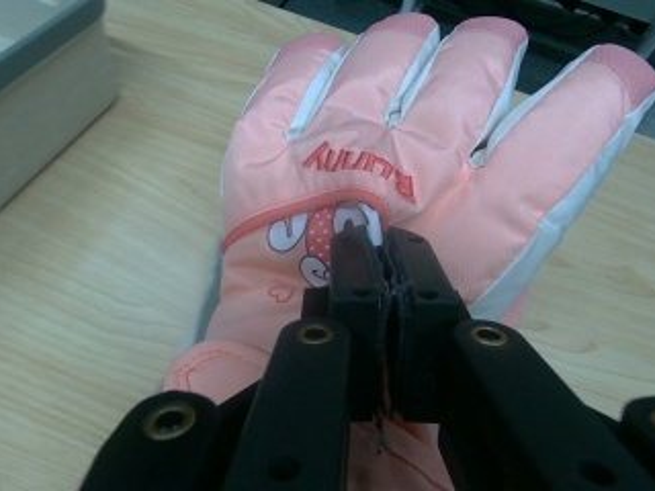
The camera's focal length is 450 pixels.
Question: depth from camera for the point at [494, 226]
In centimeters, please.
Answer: Around 12.4 centimeters.

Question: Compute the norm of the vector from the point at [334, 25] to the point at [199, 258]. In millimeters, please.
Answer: About 1437 millimeters, straight-line.

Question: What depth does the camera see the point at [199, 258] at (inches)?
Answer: About 11.3 inches from the camera.

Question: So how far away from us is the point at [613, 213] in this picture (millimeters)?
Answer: Somewhere near 361 millimeters.

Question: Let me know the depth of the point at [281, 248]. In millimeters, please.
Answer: The camera is 140 millimeters from the point at [281, 248].

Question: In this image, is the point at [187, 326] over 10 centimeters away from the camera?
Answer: Yes

